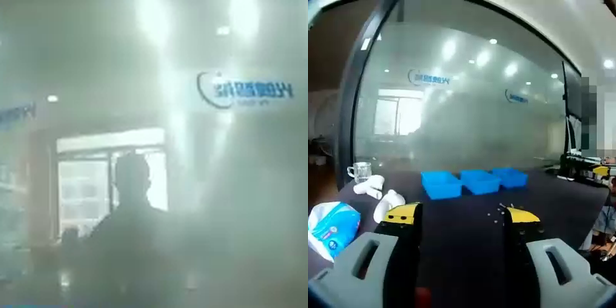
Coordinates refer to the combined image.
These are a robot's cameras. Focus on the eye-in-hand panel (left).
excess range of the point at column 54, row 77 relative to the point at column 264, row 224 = 133 millimeters
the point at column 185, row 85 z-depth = 778 millimeters
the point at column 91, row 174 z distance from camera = 755 millimeters
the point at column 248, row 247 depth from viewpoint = 684 millimeters
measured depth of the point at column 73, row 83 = 812 millimeters
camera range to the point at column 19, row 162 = 786 millimeters
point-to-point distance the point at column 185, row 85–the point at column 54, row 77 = 334 millimeters
